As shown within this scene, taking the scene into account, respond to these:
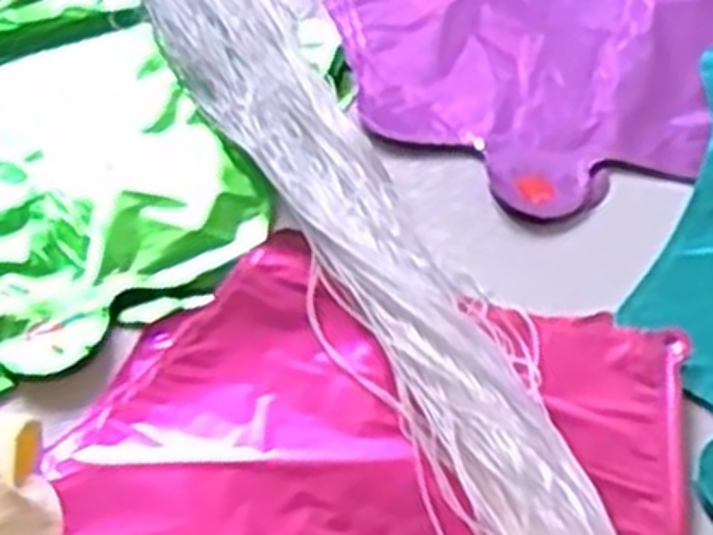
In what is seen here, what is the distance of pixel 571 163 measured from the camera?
0.547 meters

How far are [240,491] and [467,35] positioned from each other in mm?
265

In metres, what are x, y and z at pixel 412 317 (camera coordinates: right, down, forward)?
(0.021, 0.018, 0.471)

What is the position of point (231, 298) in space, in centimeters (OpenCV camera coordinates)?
(-4.9, 1.2, 49.6)

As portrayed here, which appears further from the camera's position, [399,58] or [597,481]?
[399,58]

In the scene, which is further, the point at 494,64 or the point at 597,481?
the point at 494,64

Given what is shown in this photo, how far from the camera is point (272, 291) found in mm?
496

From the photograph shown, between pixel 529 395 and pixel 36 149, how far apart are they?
0.304 metres

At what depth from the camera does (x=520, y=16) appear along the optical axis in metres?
0.610

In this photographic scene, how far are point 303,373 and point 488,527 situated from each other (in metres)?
0.095

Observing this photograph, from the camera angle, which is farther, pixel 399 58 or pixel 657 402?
pixel 399 58

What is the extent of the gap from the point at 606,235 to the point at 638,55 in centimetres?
11.7

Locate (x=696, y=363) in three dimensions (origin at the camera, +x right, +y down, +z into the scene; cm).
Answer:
(12.6, 3.5, 47.6)

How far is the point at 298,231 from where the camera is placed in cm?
51.4

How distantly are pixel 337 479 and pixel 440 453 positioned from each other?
37mm

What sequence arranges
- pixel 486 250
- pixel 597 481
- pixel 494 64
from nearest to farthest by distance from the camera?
pixel 597 481 → pixel 486 250 → pixel 494 64

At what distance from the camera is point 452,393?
447 mm

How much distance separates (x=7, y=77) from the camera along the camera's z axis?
1.978ft

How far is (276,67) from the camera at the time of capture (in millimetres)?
563

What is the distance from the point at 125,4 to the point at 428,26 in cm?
15.8

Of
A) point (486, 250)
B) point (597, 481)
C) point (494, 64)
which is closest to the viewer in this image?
point (597, 481)

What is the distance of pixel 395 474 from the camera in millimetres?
447

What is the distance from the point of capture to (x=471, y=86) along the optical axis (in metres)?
0.575
